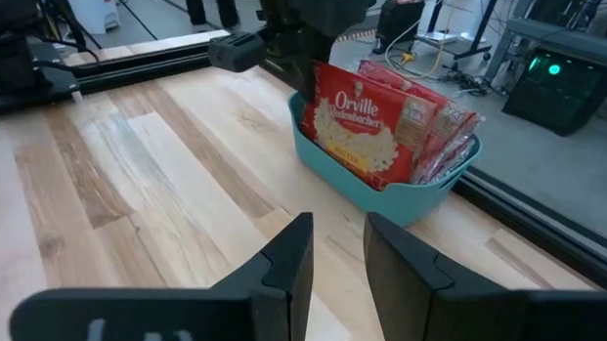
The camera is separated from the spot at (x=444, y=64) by 292 cm.
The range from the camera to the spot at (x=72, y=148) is 41 cm.
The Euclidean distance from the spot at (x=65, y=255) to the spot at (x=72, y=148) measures 18 cm.
